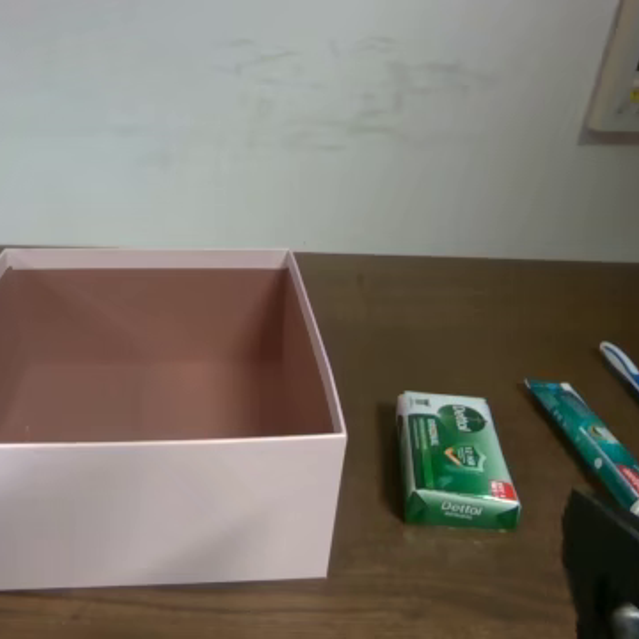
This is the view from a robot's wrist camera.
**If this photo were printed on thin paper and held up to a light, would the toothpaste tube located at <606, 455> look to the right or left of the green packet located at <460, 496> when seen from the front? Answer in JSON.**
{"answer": "right"}

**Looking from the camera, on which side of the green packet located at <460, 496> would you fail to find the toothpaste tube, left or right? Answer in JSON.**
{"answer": "left"}

